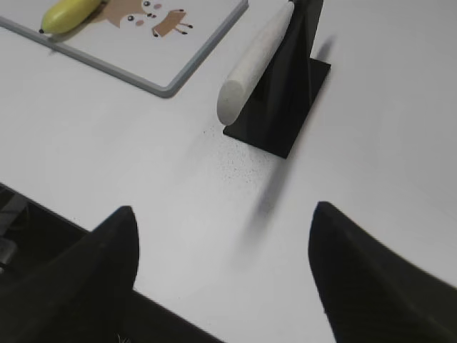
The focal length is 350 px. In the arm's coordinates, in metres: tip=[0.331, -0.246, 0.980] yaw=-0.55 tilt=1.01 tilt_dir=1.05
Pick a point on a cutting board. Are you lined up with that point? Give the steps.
Cutting board: pixel (150, 43)
Spot straight below the gripper: (234, 326)
Error right in the picture: about -0.103 m
Error up in the picture: about 0.348 m
Picture right, in the arm's axes = (cos(yaw), sin(yaw)) = (cos(-0.55), sin(-0.55)) = (0.853, -0.523)
Picture up, in the arm's axes = (-sin(yaw), cos(yaw)) = (0.523, 0.853)
Move = error right * picture right + error up * picture up = -0.103 * (0.853, -0.523) + 0.348 * (0.523, 0.853) = (0.094, 0.351) m
Target = tip + move = (0.331, -0.246) + (0.094, 0.351) = (0.425, 0.105) m
Distance to move = sqrt(0.094^2 + 0.351^2) = 0.363 m
Lined up (within 0.02 m)? 0.363 >= 0.02, so no
